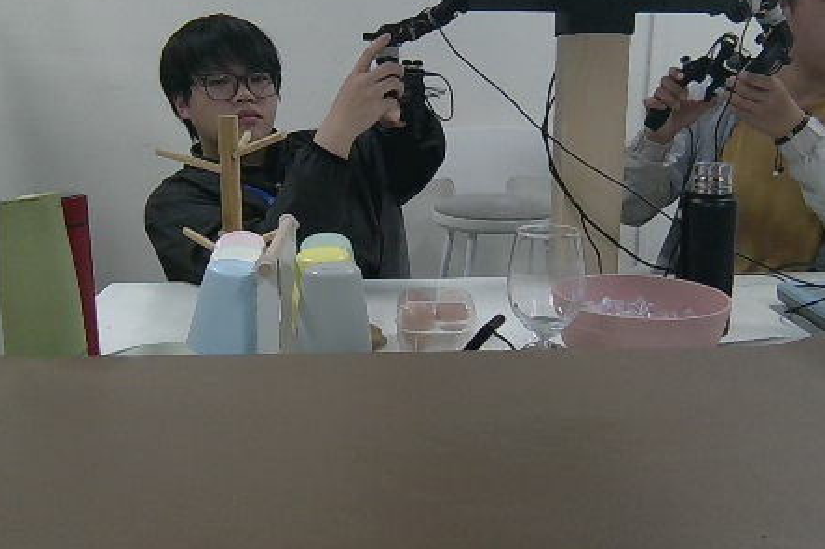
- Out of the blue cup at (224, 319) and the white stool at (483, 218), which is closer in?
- Looking at the blue cup at (224, 319) and the white stool at (483, 218), the camera sits closer to the blue cup.
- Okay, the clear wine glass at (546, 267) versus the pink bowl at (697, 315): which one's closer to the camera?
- Between the clear wine glass at (546, 267) and the pink bowl at (697, 315), the one more in the foreground is the clear wine glass.
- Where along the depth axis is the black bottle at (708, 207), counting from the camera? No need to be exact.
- As far as I can tell, the black bottle at (708, 207) is 1099 millimetres from the camera.
